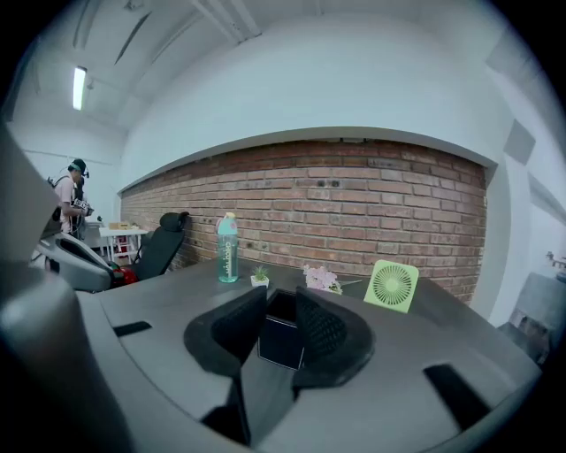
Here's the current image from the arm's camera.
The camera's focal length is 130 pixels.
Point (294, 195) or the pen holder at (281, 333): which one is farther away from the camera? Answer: Point (294, 195)
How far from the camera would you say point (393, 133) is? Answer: 42.1 centimeters
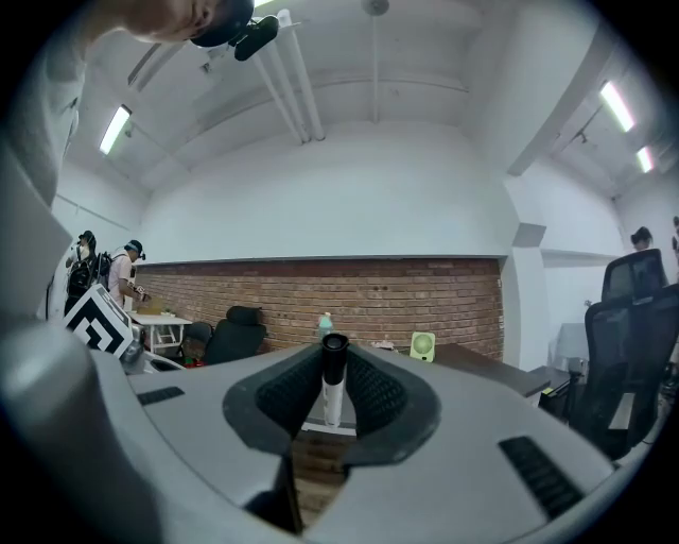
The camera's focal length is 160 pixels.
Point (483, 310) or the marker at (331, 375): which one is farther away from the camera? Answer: Point (483, 310)
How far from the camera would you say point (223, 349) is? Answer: 99.8 centimeters
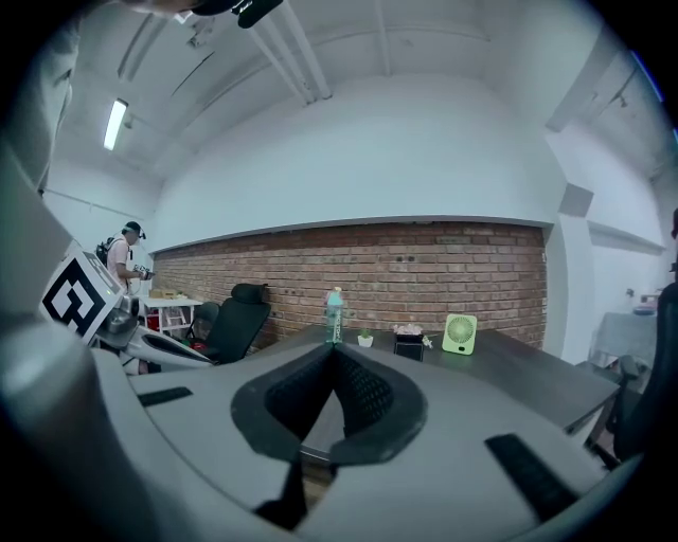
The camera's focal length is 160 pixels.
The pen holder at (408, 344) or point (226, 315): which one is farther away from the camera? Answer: Point (226, 315)
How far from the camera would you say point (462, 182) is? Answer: 75.3 centimeters
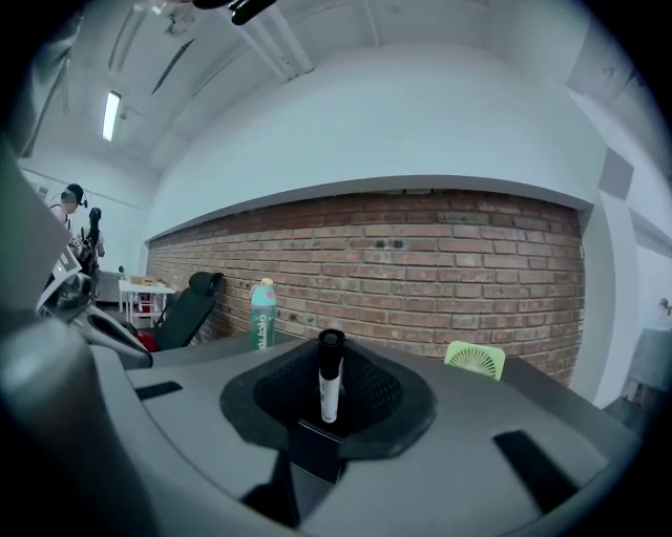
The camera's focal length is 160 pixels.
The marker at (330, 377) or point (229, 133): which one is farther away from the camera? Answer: Point (229, 133)
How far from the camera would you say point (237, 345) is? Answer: 52.6 centimeters
